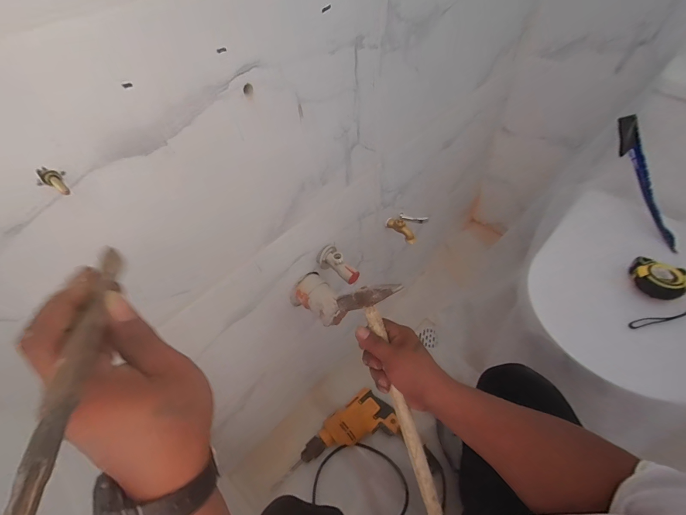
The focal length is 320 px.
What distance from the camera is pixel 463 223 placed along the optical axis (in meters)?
1.333

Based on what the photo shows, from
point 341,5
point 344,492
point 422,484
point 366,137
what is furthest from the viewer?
point 344,492

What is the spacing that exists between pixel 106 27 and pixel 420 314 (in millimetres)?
1041

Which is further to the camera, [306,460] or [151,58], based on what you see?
[306,460]

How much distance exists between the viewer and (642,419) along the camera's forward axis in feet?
1.663

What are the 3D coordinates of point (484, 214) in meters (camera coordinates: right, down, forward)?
(0.544, -0.163, 1.244)

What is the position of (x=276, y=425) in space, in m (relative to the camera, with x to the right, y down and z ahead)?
(-0.172, 0.437, 0.841)

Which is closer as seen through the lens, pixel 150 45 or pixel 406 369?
pixel 150 45

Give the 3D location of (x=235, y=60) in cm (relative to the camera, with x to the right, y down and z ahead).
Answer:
(-10.3, -18.8, 31.0)

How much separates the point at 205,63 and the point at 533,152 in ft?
3.126

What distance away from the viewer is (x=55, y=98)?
23.1cm

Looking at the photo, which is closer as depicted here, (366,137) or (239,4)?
(239,4)

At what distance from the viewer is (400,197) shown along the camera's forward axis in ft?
2.412

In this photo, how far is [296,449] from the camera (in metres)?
0.839

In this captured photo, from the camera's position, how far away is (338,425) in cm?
82.8

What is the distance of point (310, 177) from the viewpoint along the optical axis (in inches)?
18.64

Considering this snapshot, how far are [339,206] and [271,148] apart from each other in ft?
0.669

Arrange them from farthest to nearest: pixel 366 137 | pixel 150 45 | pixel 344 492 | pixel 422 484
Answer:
pixel 344 492 → pixel 366 137 → pixel 422 484 → pixel 150 45

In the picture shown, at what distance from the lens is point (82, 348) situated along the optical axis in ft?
0.529

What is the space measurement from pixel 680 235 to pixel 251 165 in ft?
2.905

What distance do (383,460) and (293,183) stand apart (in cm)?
75.4

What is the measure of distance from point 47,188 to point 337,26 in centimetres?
33.7

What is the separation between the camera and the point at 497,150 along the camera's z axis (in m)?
1.071
